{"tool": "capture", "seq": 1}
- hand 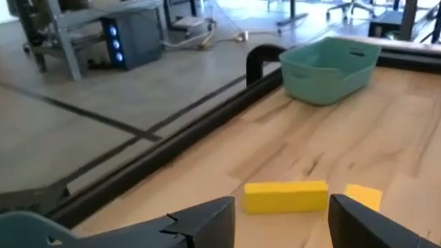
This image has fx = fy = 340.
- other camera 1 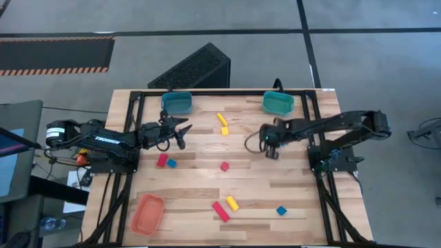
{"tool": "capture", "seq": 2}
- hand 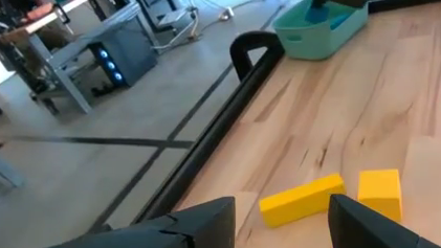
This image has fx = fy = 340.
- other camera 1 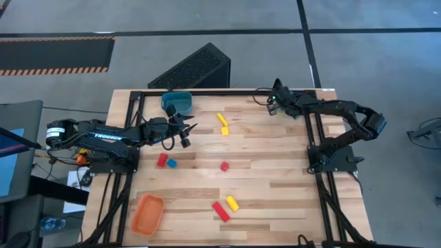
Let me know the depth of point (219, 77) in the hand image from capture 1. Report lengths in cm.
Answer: 302 cm
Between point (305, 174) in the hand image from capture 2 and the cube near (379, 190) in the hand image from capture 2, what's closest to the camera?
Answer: the cube near (379, 190) in the hand image from capture 2
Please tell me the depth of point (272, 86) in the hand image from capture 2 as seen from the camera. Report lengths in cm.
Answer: 51 cm
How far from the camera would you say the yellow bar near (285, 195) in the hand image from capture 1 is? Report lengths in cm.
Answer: 29 cm
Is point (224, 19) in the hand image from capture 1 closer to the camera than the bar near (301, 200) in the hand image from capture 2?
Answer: no
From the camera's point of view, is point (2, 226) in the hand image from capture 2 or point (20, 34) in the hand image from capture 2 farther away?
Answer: point (20, 34) in the hand image from capture 2
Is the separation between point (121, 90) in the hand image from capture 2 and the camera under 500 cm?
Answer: yes
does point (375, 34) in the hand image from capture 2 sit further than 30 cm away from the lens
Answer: yes
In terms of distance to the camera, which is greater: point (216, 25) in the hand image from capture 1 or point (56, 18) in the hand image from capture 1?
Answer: point (216, 25) in the hand image from capture 1
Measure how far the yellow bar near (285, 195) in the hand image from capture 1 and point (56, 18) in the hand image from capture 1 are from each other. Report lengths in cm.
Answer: 325 cm
